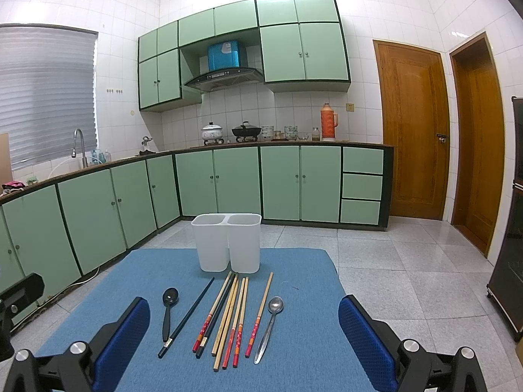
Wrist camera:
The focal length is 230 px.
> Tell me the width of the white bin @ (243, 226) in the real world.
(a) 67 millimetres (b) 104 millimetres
a
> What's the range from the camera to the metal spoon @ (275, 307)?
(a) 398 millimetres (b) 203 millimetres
a
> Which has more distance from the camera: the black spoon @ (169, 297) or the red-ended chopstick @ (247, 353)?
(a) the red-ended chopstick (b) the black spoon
b
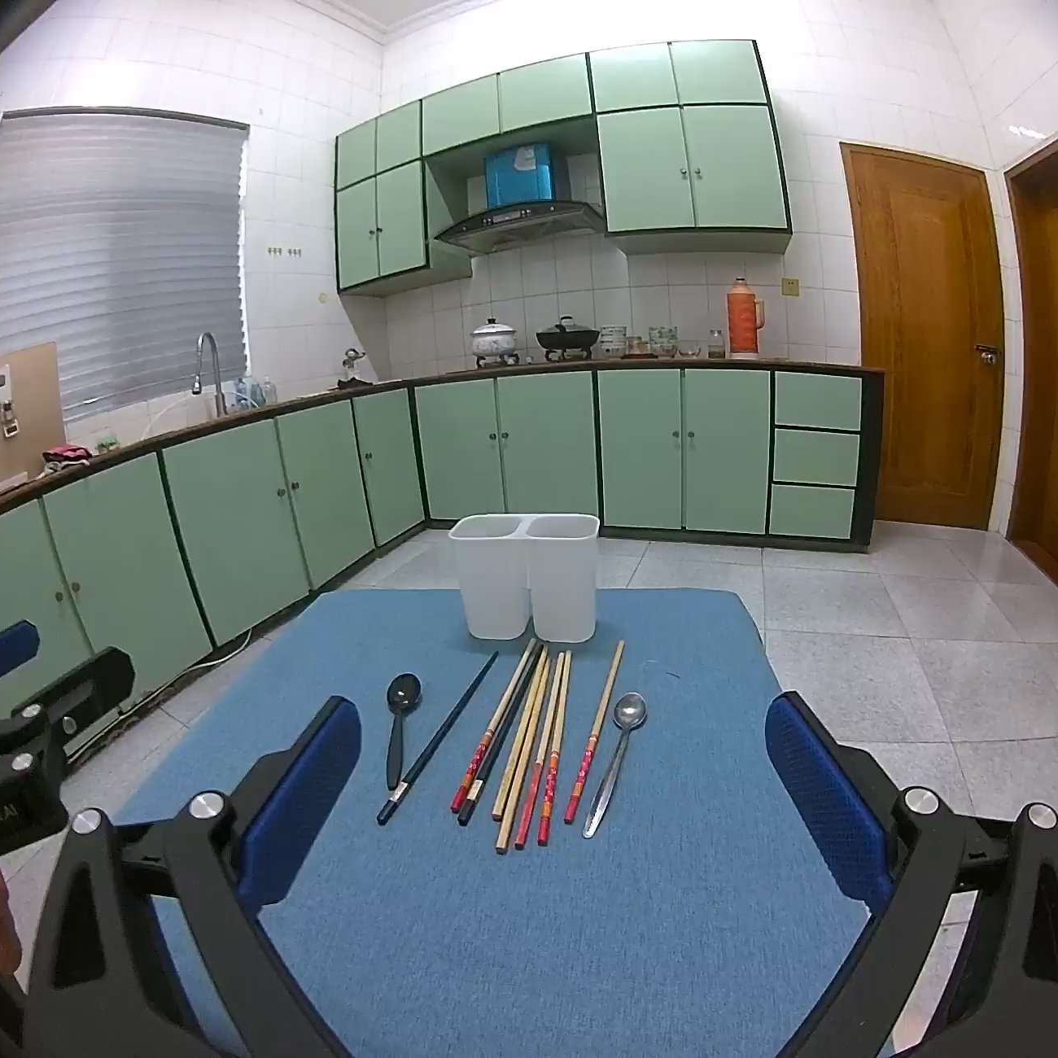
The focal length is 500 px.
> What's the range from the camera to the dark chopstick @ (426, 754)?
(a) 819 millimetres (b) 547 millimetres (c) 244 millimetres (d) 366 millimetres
d
